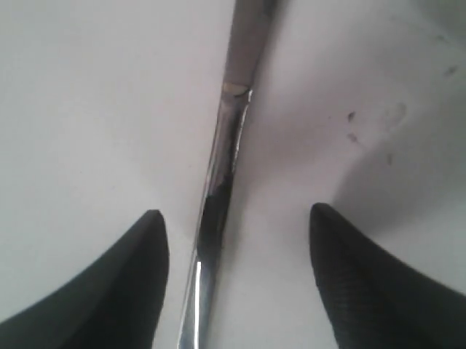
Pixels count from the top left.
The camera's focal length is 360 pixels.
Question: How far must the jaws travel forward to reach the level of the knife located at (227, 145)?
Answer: 36 millimeters.

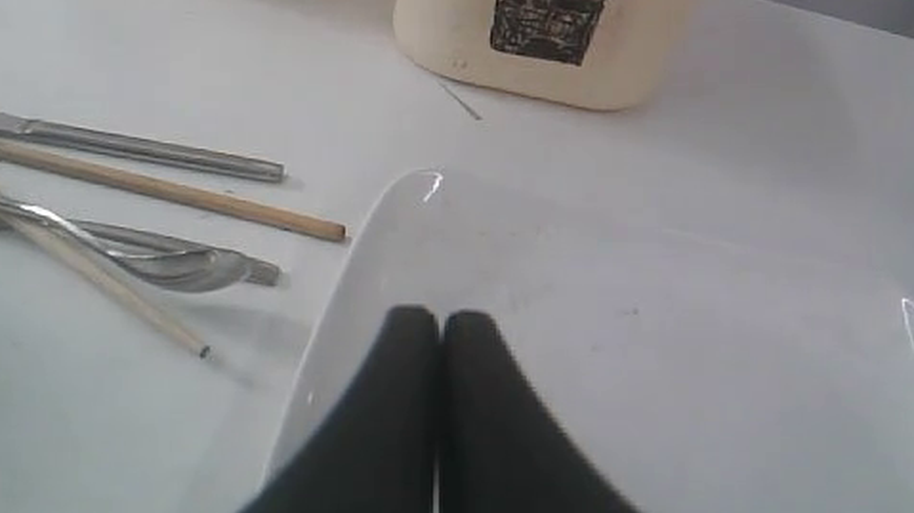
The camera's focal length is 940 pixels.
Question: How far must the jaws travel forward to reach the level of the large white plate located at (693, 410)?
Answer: 190 millimeters.

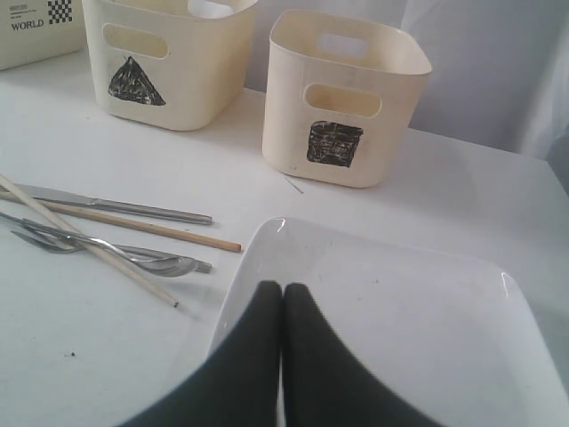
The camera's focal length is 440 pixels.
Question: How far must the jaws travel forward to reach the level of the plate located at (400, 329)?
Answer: 187 millimeters.

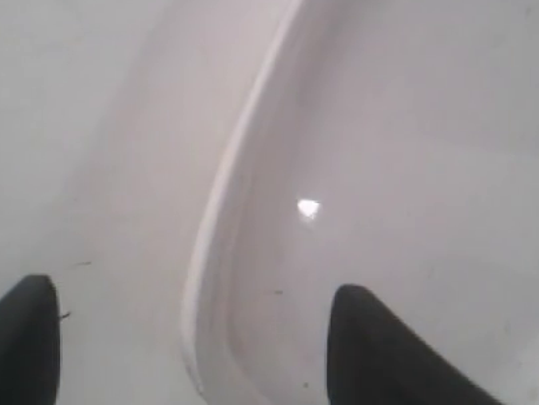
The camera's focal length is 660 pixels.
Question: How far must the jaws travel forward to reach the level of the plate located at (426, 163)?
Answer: 131 millimeters.

